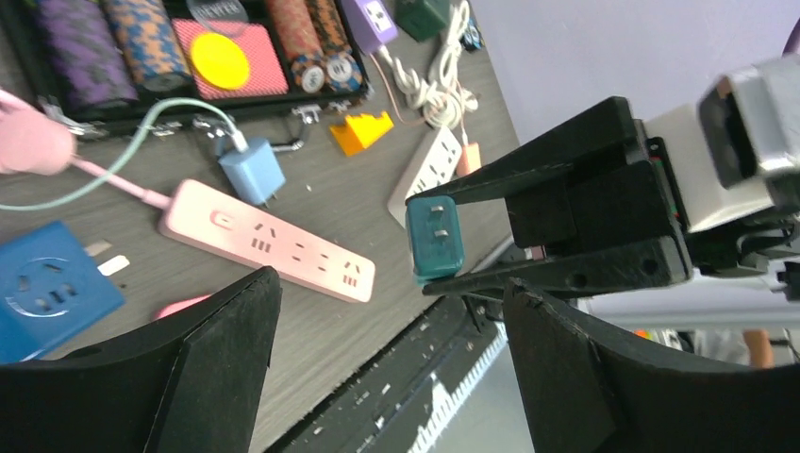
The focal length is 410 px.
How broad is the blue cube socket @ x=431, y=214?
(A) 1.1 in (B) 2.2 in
A
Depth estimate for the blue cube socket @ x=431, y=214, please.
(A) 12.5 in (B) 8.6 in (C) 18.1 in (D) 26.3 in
B
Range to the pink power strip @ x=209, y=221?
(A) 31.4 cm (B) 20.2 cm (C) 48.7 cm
A
